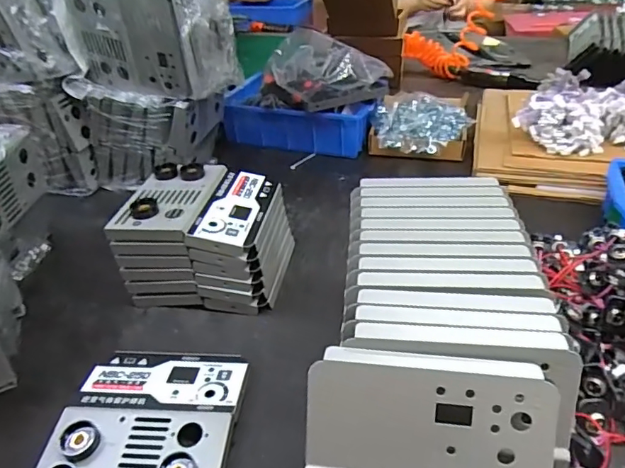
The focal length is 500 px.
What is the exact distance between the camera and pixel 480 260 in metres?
0.396

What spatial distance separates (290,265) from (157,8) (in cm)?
39.5

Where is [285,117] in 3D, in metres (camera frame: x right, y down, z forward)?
(-0.051, -0.222, 0.944)

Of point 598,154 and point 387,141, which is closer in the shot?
point 598,154

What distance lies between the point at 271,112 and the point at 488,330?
696mm

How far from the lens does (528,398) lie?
0.998ft

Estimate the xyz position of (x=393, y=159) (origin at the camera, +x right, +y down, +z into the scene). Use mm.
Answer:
(153, -140, 925)

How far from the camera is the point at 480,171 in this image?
813 mm

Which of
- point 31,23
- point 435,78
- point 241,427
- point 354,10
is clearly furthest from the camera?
point 435,78

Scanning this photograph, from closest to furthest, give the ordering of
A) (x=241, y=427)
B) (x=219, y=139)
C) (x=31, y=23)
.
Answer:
(x=241, y=427), (x=31, y=23), (x=219, y=139)

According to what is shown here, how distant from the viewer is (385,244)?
419mm

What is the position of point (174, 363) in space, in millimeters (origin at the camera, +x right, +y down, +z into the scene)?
(-140, 132, 513)

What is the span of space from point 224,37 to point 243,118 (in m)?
0.205

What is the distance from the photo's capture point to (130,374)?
1.661 feet

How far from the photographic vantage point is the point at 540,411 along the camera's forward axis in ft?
0.998

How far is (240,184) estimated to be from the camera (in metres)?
0.644

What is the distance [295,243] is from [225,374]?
0.248 meters

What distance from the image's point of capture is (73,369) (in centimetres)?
53.4

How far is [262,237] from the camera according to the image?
57.3 cm

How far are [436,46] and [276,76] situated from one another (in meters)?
0.633

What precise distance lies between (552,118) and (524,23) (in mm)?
1574

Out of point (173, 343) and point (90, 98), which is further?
point (90, 98)

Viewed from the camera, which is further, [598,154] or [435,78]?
[435,78]
